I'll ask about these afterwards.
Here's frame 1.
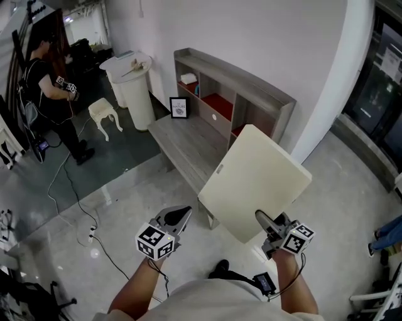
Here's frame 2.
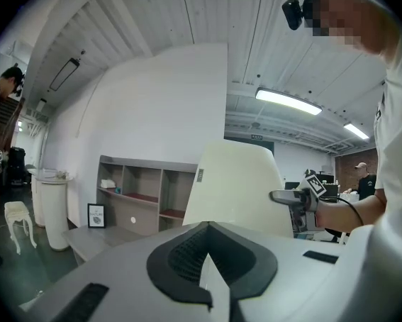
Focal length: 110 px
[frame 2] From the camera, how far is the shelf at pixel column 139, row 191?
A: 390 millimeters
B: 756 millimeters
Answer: B
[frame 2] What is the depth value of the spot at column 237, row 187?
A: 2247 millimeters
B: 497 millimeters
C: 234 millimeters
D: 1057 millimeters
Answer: C
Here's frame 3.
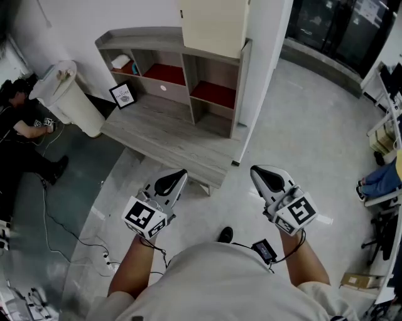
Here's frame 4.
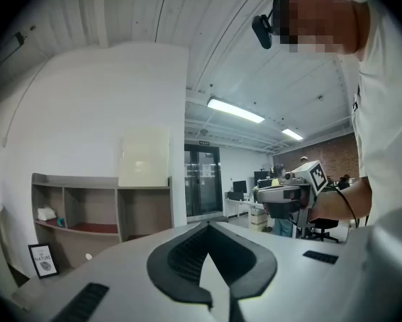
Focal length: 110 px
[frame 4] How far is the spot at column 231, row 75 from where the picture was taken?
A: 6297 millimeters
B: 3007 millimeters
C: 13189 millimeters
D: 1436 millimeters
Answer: D
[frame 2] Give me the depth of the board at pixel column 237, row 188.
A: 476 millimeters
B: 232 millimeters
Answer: B
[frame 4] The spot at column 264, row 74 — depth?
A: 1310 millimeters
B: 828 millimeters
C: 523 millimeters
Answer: A
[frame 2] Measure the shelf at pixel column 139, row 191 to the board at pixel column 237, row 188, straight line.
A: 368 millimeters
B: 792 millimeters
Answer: B
